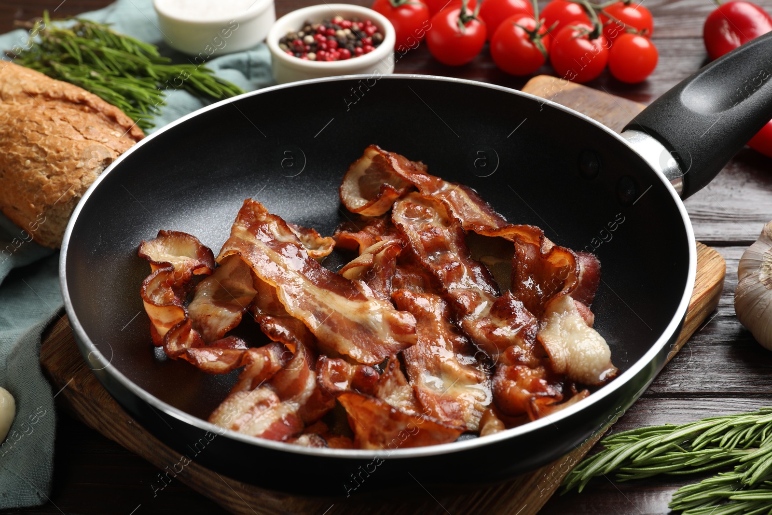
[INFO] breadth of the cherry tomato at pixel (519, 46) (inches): 1.3
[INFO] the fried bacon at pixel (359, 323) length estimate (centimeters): 17.4
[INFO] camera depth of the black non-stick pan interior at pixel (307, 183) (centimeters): 48.4
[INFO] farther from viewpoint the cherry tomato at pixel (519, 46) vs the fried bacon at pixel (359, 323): cherry tomato
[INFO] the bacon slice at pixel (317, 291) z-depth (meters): 0.402
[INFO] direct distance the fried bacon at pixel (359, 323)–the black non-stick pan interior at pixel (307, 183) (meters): 0.115
